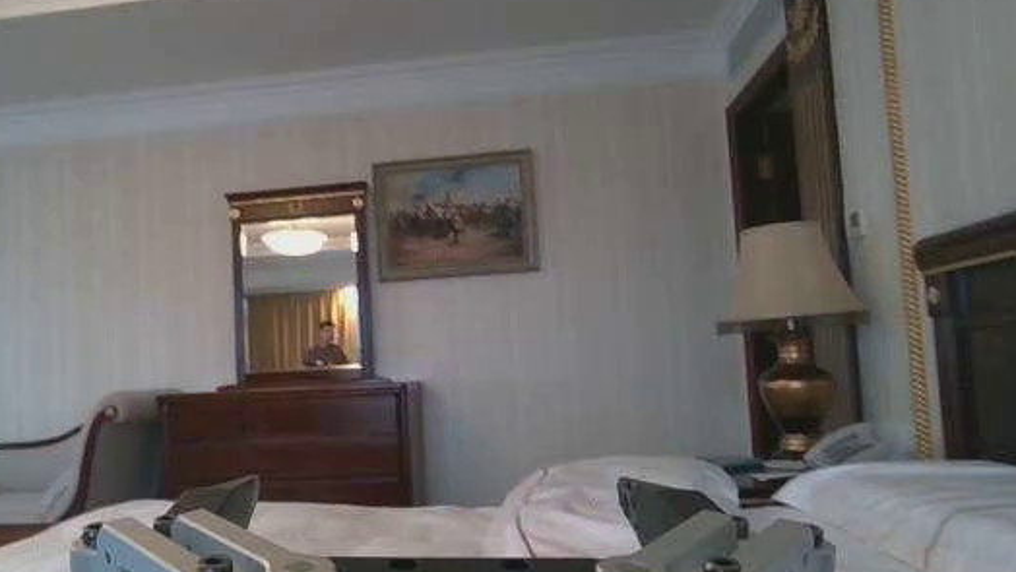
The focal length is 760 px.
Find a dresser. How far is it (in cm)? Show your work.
Location: (324, 439)
Opposite edges: (165, 443), (419, 443)
Span in pixels = 419 - 165 = 254 px
Physical span ≈ 112.8 cm
Depth = focal length · physical span / span in pixels = 760 · 112.8 / 254 = 337.5 cm
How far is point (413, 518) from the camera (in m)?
1.620
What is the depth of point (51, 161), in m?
3.997
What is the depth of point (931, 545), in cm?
114.6
